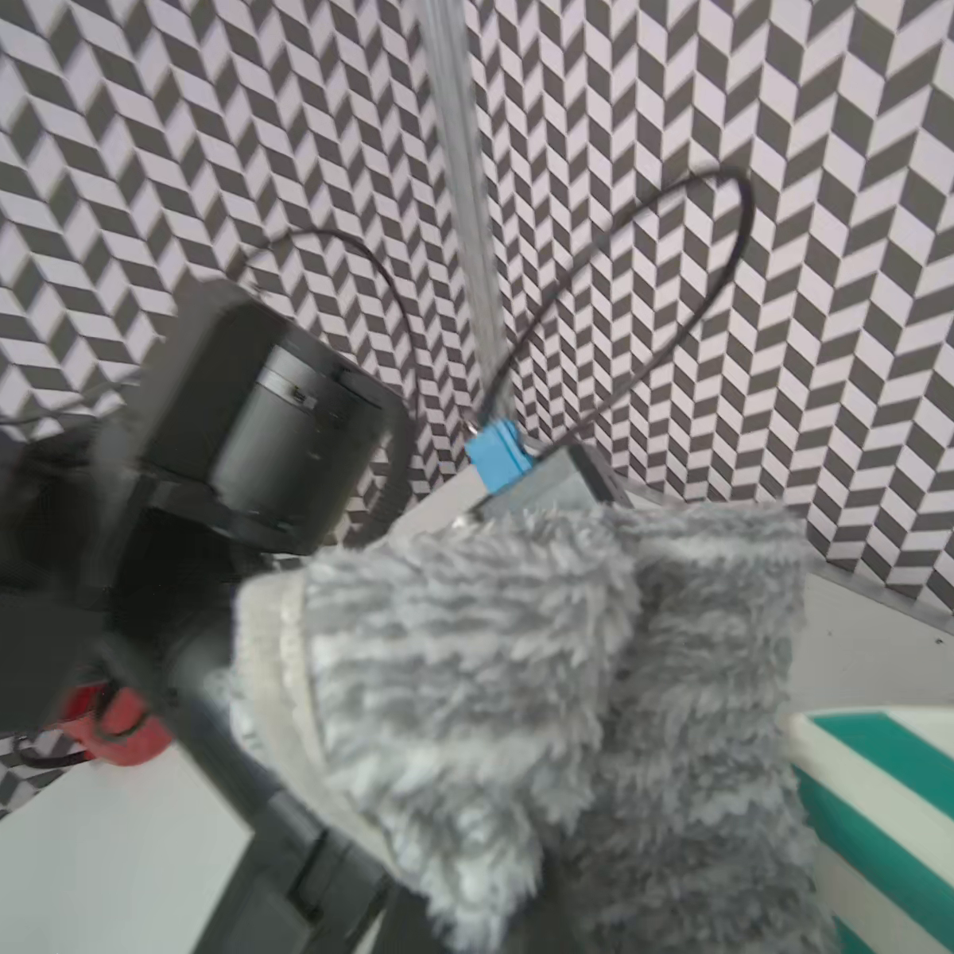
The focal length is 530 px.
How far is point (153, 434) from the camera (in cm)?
12.3
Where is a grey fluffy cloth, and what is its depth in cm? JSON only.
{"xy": [510, 690], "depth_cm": 6.4}
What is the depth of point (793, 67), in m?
0.339
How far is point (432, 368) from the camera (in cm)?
69.5
